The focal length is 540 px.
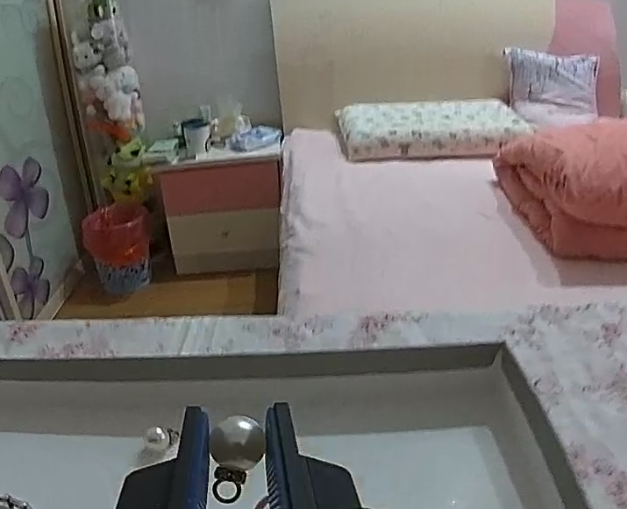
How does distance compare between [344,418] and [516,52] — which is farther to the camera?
[516,52]

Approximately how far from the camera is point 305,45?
1.991 m

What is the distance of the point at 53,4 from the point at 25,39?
0.300m

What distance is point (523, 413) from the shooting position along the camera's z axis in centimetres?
23.3

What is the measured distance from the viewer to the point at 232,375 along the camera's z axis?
26.9 cm

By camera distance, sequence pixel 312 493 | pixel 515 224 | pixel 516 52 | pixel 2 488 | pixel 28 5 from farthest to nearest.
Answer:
pixel 516 52
pixel 28 5
pixel 515 224
pixel 2 488
pixel 312 493

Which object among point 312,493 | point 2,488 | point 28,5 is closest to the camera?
point 312,493

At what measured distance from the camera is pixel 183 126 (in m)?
2.022

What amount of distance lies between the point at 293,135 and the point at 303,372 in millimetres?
1882

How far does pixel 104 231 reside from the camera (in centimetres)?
188.1

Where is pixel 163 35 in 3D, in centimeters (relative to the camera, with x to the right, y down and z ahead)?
(-58.1, -89.7, 200.9)

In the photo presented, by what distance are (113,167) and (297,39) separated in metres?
0.877

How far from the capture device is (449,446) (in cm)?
24.4

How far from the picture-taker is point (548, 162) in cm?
112.9

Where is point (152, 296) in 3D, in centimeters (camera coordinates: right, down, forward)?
(-59.3, 15.3, 193.4)

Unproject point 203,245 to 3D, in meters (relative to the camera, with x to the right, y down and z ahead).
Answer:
(-0.412, -0.035, 2.016)

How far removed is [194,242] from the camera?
2.009 metres

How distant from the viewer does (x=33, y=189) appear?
1749mm

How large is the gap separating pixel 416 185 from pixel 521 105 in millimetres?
776

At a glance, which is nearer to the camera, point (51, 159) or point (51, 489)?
point (51, 489)

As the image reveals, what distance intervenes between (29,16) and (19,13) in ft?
0.256

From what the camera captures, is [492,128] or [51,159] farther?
[51,159]

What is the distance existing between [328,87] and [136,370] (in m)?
1.927
